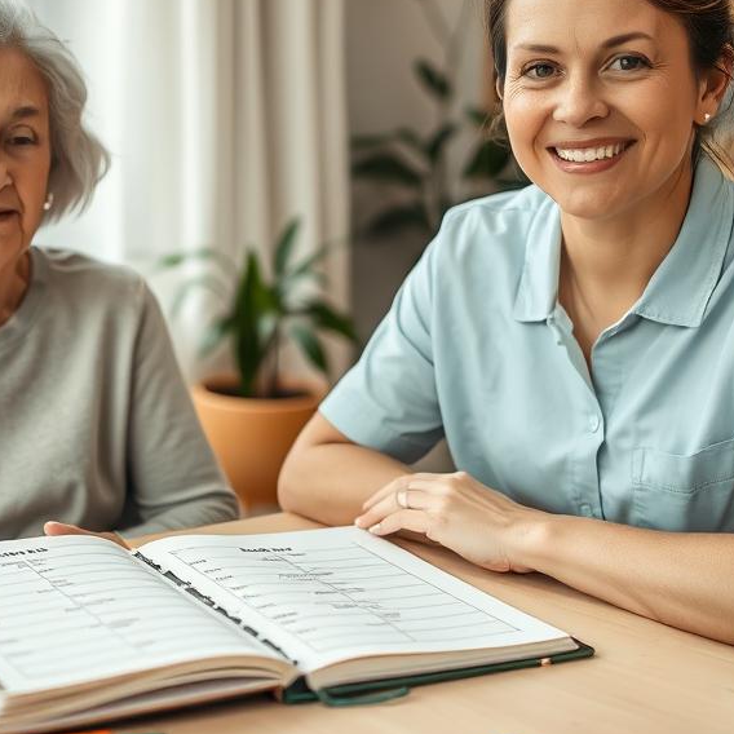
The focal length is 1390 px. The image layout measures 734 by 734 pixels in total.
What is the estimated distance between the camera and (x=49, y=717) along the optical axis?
37.2 inches

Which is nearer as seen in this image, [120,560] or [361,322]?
[120,560]

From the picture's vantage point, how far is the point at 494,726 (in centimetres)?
101

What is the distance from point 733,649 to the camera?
1.18 metres

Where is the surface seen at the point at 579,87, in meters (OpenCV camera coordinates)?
(0.21, -0.27, 1.37)

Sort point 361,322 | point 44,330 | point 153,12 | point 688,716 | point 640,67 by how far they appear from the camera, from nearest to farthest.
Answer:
point 688,716 → point 640,67 → point 44,330 → point 153,12 → point 361,322

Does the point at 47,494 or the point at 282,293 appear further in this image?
the point at 282,293

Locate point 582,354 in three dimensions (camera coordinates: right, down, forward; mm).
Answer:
(226, -13, 1474)

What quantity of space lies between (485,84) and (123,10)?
1.26 m

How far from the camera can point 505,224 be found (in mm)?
1590

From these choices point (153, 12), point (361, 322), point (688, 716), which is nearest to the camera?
point (688, 716)

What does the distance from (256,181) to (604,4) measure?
1.81 metres

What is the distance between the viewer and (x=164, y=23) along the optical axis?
2.94 metres

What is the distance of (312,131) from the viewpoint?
3.16 meters

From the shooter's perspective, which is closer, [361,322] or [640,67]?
[640,67]

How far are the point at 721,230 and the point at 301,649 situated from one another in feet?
2.14

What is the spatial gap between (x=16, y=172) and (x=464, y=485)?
2.07 feet

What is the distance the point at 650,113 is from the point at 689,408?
298 millimetres

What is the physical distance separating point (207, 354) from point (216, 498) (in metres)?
1.43

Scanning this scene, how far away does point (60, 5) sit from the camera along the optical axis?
9.78ft

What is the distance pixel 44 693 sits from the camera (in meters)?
0.94

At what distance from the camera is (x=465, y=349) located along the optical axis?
155cm

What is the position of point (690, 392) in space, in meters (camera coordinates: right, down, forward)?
(0.33, 0.03, 1.41)
